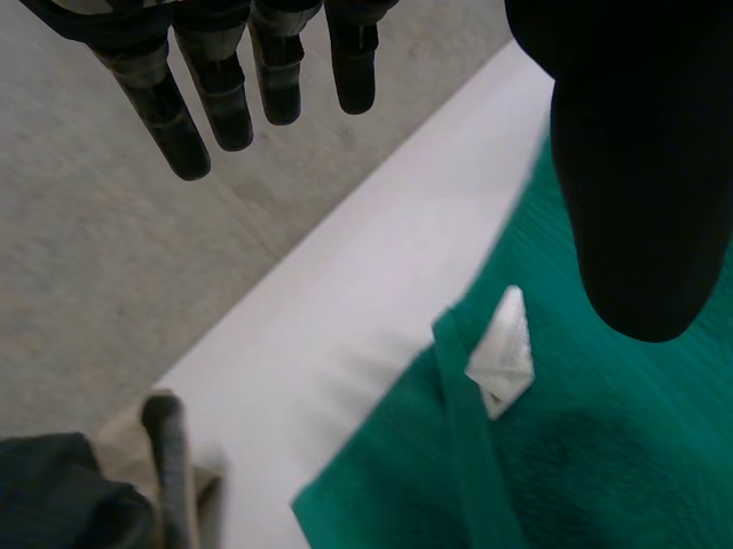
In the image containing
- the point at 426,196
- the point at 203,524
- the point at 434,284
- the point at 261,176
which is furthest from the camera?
the point at 261,176

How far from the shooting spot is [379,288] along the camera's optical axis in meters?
0.39

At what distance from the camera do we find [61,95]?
1.737 feet

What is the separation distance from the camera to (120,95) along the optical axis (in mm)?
559

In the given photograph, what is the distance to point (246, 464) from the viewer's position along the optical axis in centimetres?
30.7

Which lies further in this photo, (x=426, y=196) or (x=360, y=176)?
(x=360, y=176)

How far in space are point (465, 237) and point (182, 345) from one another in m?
0.44

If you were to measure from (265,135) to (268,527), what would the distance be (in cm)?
54.5

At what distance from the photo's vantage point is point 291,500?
0.25m

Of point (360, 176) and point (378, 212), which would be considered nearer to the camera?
point (378, 212)

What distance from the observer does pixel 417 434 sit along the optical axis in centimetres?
23.7

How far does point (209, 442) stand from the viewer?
1.207 feet

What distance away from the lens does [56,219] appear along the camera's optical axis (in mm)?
535

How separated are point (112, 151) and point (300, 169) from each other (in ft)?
0.83

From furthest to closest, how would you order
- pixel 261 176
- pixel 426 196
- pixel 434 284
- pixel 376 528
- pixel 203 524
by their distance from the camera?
pixel 261 176
pixel 426 196
pixel 434 284
pixel 203 524
pixel 376 528

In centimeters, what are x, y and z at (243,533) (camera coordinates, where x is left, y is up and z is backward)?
(7.1, -14.7, -25.7)

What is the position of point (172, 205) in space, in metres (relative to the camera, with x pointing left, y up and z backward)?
(0.261, 0.098, -0.599)

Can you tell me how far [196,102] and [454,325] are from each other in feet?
1.65

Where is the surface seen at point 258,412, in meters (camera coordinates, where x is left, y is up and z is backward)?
(0.087, -0.106, -0.356)

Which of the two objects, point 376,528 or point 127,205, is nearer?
point 376,528

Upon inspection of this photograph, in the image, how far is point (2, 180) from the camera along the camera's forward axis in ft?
1.66

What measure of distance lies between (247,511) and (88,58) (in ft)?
1.83

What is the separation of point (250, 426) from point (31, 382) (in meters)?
0.36
